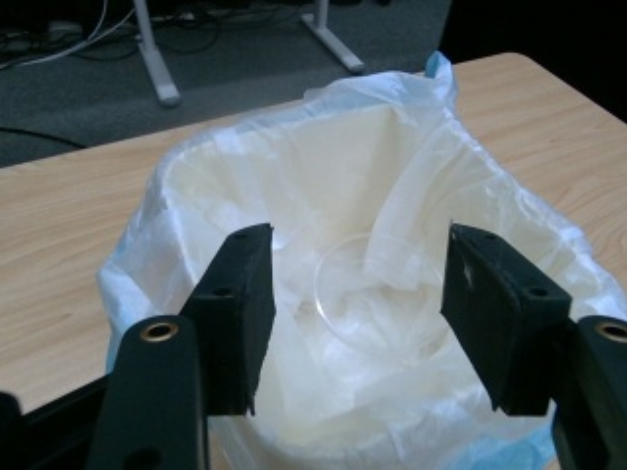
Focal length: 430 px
| depth reading for the bag seen at [363, 185] (m) | 0.281 |
| pixel [573, 106] depth (m) | 0.531 |
| real distance pixel [44, 118] to the bag seen at [363, 185] (m) | 1.529 |
| sensor-to-pixel [44, 118] distance (m) | 1.432 |
| pixel [490, 286]-pixel [296, 122] closer to camera | pixel [490, 286] |
| farther object (pixel [163, 24] | pixel [400, 163]) | pixel [163, 24] |
| pixel [400, 163] ↔ pixel [490, 286] distance (m) | 0.184 |
